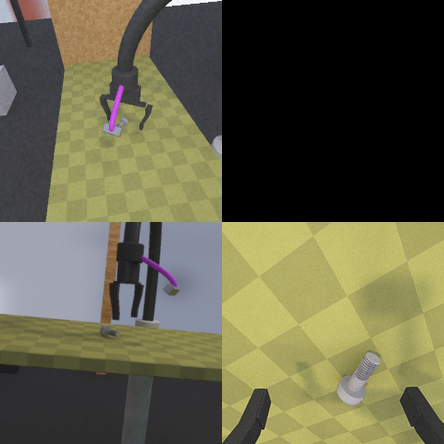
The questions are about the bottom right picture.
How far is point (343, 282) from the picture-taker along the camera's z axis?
13.3 cm

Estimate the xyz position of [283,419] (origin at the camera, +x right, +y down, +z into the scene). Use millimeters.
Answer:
(-73, 127, 236)

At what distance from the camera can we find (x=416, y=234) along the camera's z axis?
4.70 inches

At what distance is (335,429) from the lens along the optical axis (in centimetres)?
26.0

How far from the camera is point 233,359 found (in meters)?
0.169

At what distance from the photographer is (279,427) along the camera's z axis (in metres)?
0.248

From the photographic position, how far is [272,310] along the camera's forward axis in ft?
0.466

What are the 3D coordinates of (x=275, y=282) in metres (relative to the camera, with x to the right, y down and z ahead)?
(-0.046, -0.041, 0.129)

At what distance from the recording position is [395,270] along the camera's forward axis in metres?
0.131

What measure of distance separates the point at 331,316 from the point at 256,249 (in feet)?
0.255

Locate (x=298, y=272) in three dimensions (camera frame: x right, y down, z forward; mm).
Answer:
(-27, -47, 127)

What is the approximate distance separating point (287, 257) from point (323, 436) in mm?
272

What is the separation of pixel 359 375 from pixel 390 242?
116 millimetres

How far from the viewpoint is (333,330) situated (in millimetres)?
158

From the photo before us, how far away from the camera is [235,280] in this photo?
126mm

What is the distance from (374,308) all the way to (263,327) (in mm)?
104
